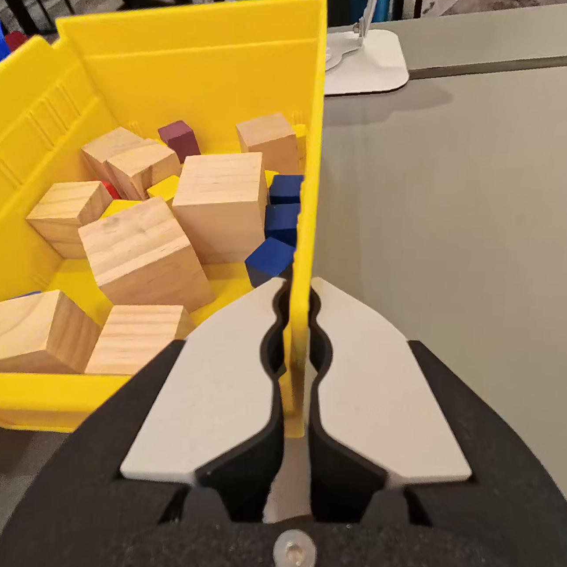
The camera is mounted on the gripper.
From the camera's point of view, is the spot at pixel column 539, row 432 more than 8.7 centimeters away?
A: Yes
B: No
A: Yes
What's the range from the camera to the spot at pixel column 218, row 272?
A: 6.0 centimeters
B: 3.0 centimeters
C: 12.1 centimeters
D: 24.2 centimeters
D: 24.2 centimeters
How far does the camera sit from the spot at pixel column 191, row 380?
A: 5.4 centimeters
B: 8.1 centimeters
B: 8.1 centimeters
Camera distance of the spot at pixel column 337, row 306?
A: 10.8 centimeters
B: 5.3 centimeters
A: 10.8 centimeters
